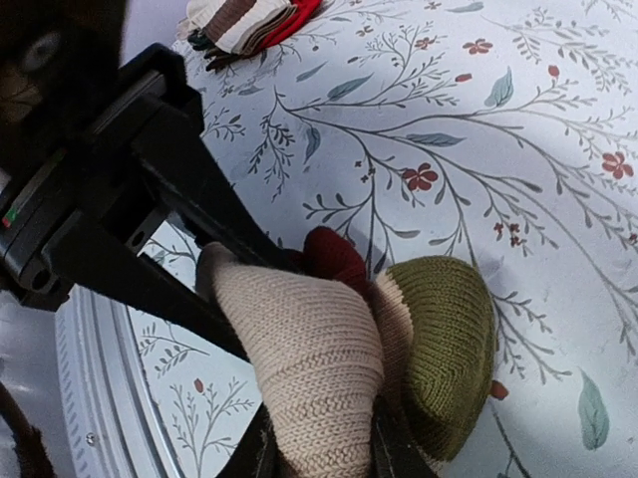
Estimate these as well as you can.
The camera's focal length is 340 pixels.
How far do you have to raise or lower the gripper, in its own frame, to point straight at the tan knit @ (306,329)? Use cm. A rough figure will do. Spell it out. Up: three centimetres.
What's the camera's distance to the tan knit @ (306,329)? Use cm. A rough figure will do. Spell it out. Eight centimetres.
